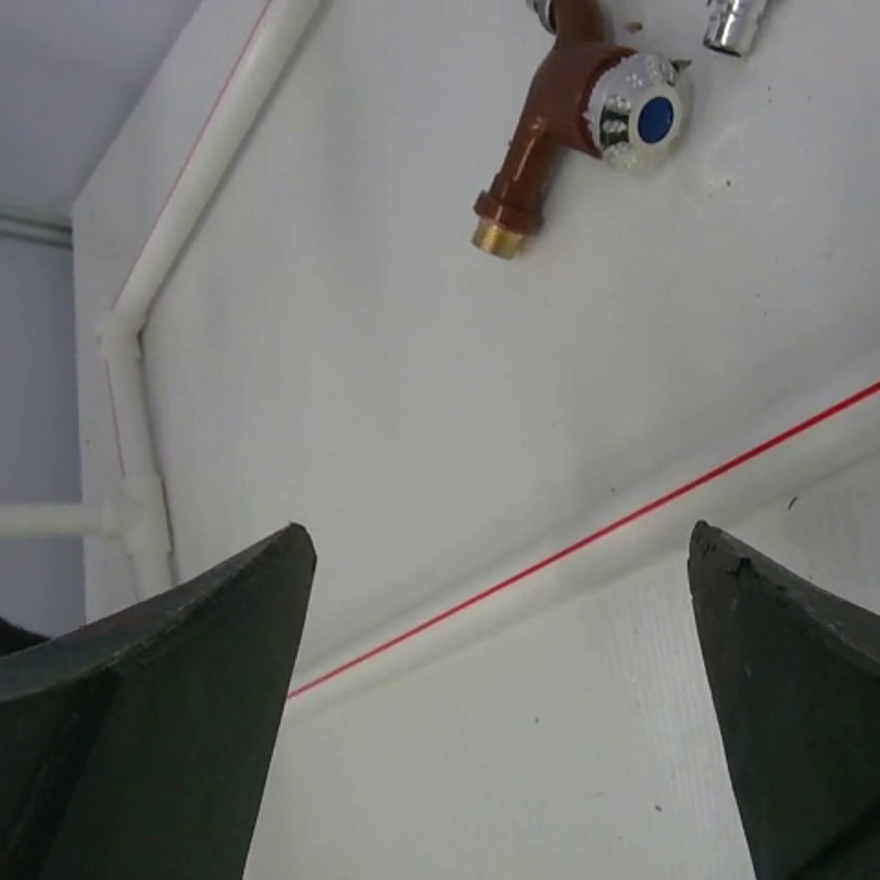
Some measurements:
To keep the chrome knob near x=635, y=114 in view, which half of the photo should you cover, the right or left?
(a) left (b) right
(a) left
In a vertically flipped version of this photo, is the chrome knob on the right or left?
(a) right (b) left
(a) right
